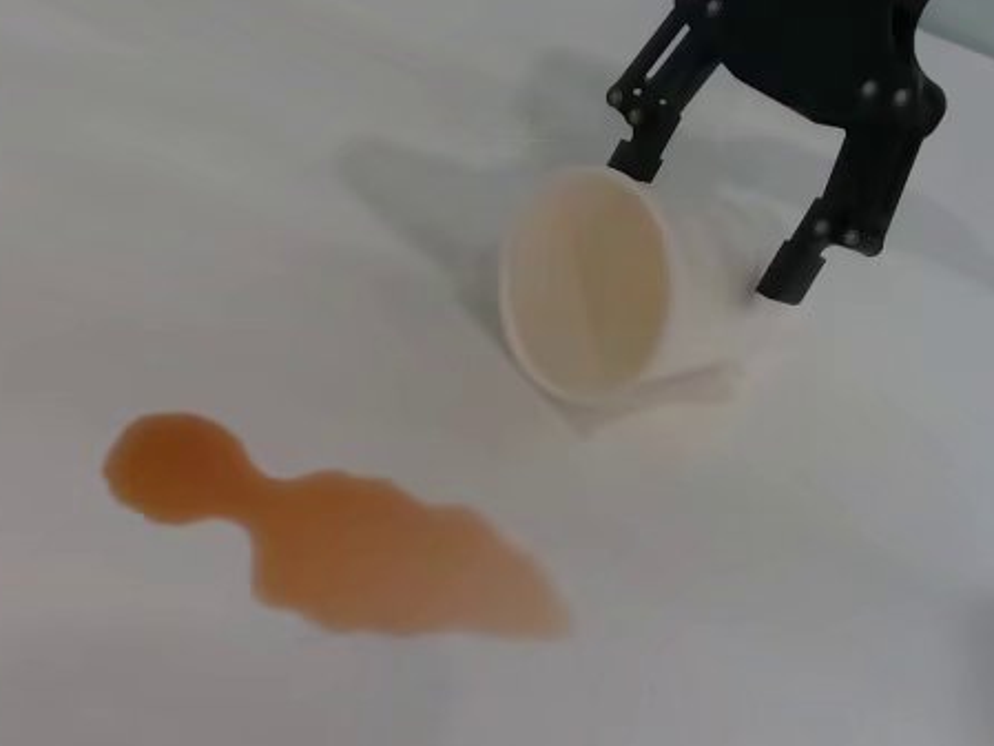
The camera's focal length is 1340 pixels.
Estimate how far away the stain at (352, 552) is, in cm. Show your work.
True span: about 12.4 cm
Edges: (104, 468), (567, 626)
Span in pixels = sqrt((567 - 104)^2 + (626 - 468)^2) = 489 px
Depth = focal length * true span / span in pixels = 1340 * 12.4 / 489 = 34.0 cm
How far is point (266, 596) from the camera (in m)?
0.326
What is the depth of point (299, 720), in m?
0.301
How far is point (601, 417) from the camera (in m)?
0.423
